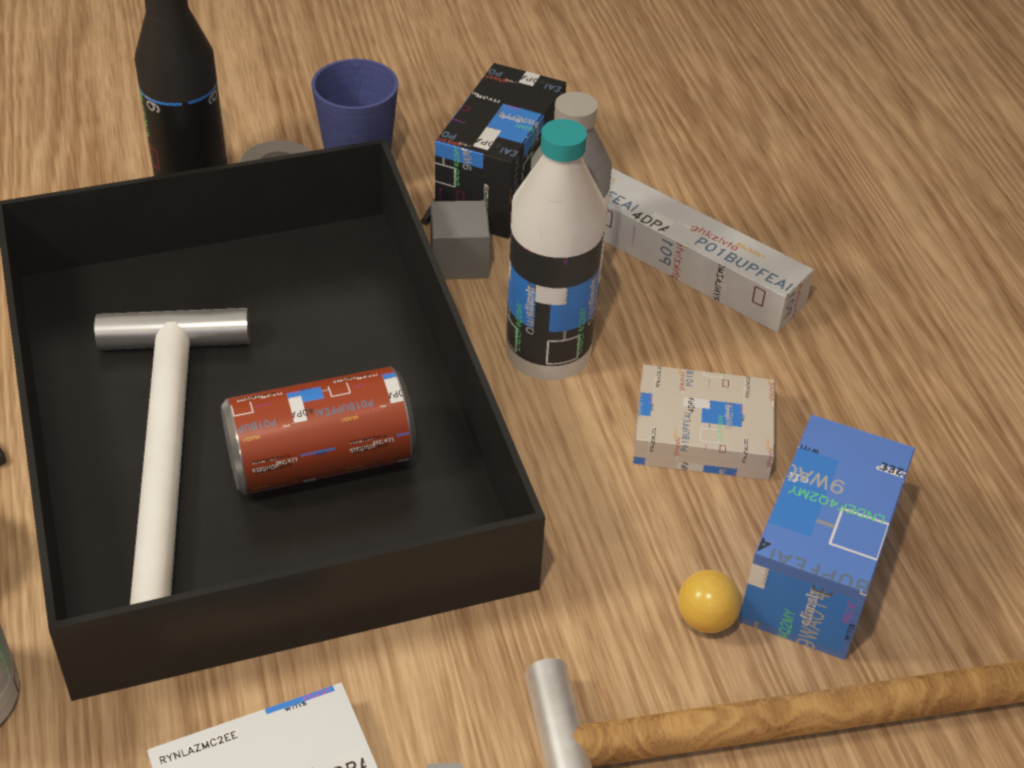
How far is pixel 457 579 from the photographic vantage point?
3.128 ft

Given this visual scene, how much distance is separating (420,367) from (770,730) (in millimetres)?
383

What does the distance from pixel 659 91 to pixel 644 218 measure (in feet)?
0.77

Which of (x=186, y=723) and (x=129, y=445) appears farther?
(x=129, y=445)

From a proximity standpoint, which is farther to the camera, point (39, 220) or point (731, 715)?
point (39, 220)

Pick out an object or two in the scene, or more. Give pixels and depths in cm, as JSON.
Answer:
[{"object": "bottle", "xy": [555, 259], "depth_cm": 103.8}, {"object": "can", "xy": [318, 429], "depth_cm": 99.9}]

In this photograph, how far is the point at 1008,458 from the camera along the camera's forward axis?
1.08 metres

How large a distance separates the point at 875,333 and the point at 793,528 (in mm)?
286

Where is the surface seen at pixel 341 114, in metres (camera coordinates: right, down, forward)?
(-0.135, -0.213, 1.196)

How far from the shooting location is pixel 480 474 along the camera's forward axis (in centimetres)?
105.3

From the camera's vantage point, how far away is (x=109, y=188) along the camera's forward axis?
45.10 inches

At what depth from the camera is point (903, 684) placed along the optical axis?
3.013 feet

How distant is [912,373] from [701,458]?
0.20m

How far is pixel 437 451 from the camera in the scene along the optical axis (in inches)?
41.99

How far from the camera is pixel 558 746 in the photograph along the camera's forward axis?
2.889ft

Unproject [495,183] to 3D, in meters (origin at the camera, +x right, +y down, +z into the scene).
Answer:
(-0.013, -0.159, 1.198)

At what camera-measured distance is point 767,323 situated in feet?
3.83

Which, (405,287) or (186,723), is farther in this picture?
(405,287)
